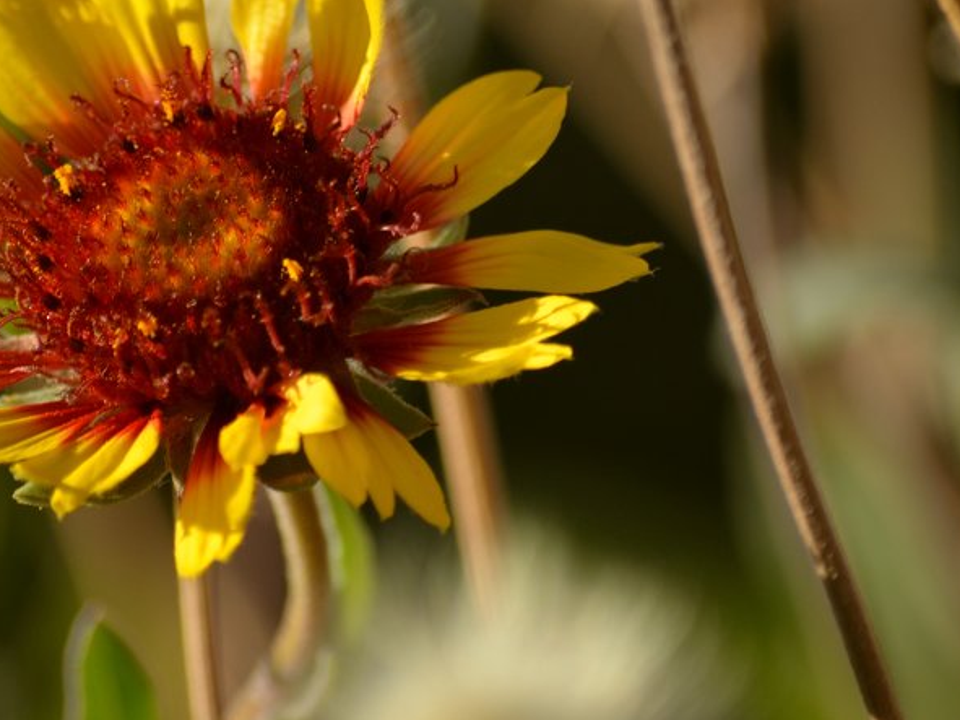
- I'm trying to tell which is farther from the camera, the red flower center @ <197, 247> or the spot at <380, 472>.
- The red flower center @ <197, 247> is further.
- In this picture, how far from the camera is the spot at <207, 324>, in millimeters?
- 231 mm or so.
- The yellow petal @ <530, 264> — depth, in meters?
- Approximately 0.209 m.
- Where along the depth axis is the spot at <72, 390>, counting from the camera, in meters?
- The camera is 0.225 m from the spot at <72, 390>.
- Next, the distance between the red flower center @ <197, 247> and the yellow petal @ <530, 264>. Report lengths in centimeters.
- Around 3.8 cm.
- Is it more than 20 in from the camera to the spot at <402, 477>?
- No.
